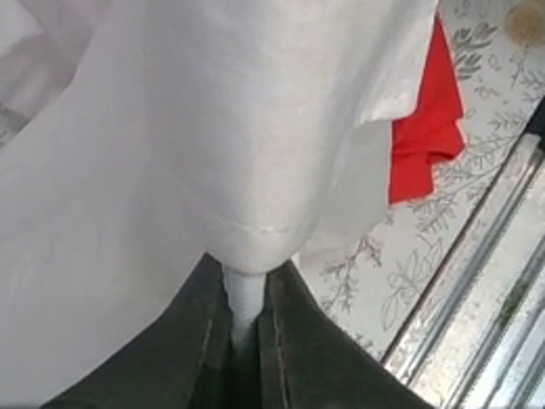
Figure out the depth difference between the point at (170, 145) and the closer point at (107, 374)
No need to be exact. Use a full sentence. The point at (170, 145) is more remote from the camera than the point at (107, 374) by 2 cm.
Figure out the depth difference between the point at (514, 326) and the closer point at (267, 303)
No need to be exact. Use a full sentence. The point at (514, 326) is more remote from the camera than the point at (267, 303) by 37 cm.
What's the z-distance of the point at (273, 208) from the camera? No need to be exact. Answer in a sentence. The camera's distance to the point at (273, 208) comes out to 11 cm.
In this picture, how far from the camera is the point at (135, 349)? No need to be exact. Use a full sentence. The z-distance from the camera to the point at (135, 349) is 9 cm.
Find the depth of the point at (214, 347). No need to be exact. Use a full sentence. From where the picture was taken, the point at (214, 347) is about 9 cm away.
